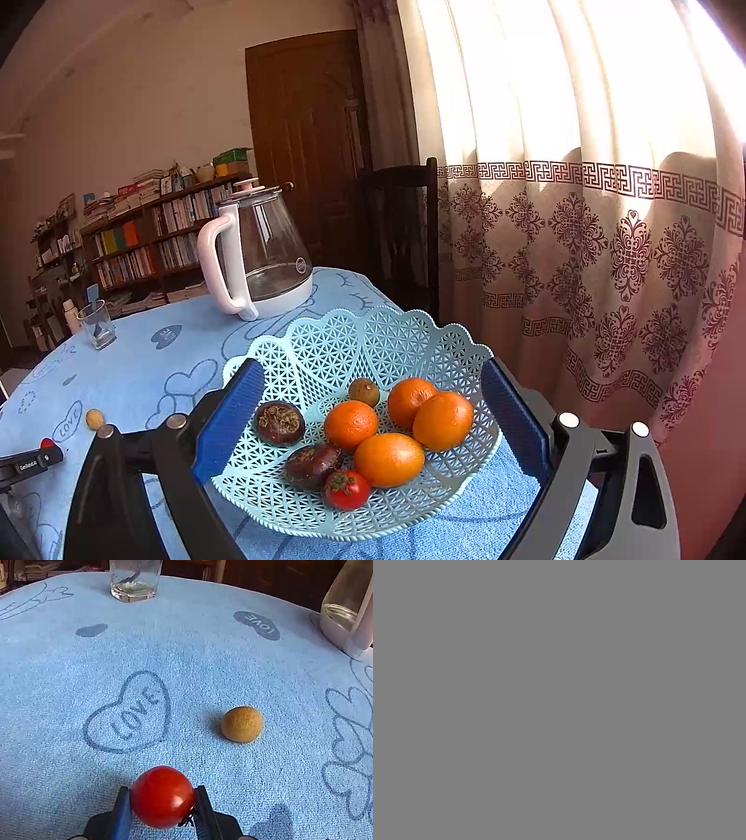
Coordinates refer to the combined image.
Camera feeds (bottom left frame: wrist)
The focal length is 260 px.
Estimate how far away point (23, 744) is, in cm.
15.7
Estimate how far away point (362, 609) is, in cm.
23.6
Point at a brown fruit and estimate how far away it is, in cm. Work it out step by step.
Location: (242, 724)
Opposite edges: (219, 725), (263, 725)
Size in pixels = 263 − 219 = 44 px
True size ≈ 3.0 cm
Depth = focal length × true size ÷ size in pixels = 260 × 3.0 ÷ 44 = 17.7 cm
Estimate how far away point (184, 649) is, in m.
0.245
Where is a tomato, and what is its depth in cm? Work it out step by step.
Location: (162, 797)
Opposite edges: (140, 776), (184, 820)
Size in pixels = √((184 − 140)² + (820 − 776)²) = 62 px
True size ≈ 2.7 cm
Depth = focal length × true size ÷ size in pixels = 260 × 2.7 ÷ 62 = 11.3 cm
